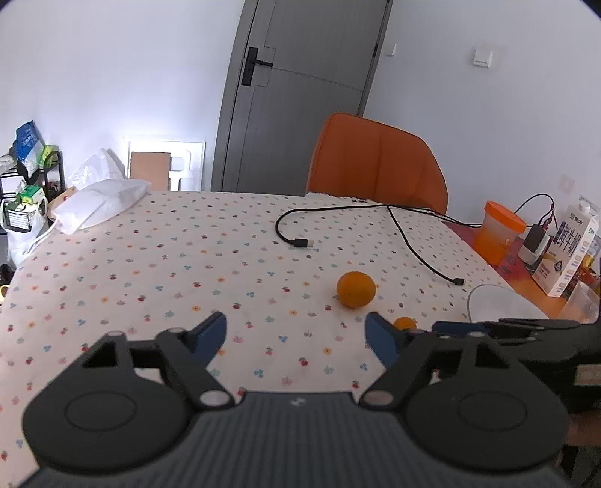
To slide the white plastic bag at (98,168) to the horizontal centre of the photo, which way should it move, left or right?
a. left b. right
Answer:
b. right
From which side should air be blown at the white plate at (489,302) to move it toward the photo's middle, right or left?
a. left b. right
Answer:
b. right
